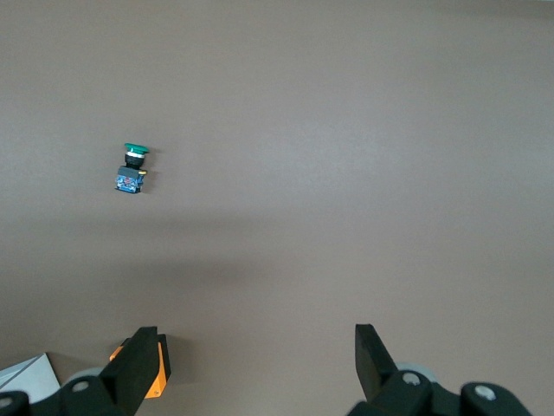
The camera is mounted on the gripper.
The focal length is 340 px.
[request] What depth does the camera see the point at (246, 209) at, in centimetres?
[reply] 57.7
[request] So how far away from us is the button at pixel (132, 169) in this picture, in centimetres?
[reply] 54.5
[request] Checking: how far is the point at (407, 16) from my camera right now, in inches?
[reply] 21.8
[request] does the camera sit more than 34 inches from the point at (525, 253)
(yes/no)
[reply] no
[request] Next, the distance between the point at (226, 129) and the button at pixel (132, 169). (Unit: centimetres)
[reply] 16.6
